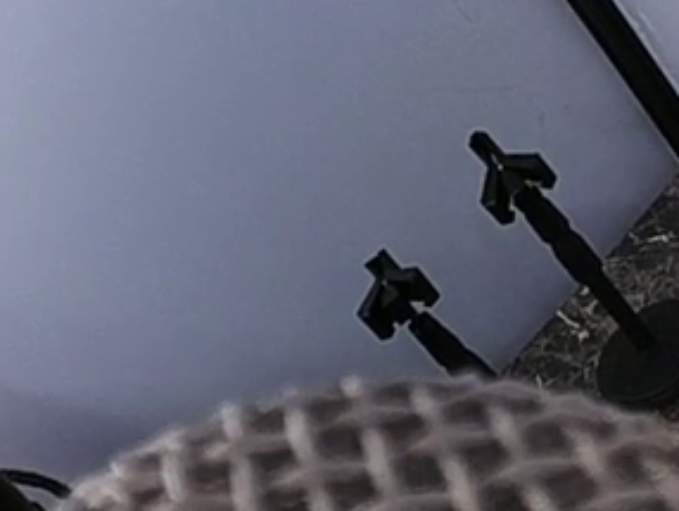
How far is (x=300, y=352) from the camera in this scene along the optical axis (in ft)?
2.543

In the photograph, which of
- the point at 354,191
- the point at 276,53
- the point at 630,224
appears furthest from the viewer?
the point at 630,224

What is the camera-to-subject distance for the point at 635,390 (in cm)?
60.4

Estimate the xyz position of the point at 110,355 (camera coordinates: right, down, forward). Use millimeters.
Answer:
(-209, 94, 725)

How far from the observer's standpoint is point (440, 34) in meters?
0.756

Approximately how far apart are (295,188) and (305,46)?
0.130m

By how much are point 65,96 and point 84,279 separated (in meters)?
0.161

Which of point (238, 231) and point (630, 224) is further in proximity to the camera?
point (630, 224)

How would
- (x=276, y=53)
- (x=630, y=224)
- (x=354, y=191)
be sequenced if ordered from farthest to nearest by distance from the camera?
(x=630, y=224)
(x=354, y=191)
(x=276, y=53)

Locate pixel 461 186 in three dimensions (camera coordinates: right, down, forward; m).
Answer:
(0.120, -0.067, 0.791)

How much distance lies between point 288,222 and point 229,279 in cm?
7.6

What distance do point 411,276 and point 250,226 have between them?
0.798ft

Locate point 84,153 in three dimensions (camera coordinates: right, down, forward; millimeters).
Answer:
(-224, -84, 686)

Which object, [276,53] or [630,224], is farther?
[630,224]

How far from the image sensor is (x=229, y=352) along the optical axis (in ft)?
2.479

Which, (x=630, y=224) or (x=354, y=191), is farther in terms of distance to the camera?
(x=630, y=224)

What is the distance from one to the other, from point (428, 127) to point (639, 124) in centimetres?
25.2

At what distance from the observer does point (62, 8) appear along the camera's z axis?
0.656 m

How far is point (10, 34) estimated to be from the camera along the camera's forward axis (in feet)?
2.125

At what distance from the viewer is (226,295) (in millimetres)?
745

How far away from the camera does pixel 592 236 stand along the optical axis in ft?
2.773

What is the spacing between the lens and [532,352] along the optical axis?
2.521 ft

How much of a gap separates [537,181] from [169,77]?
340 millimetres
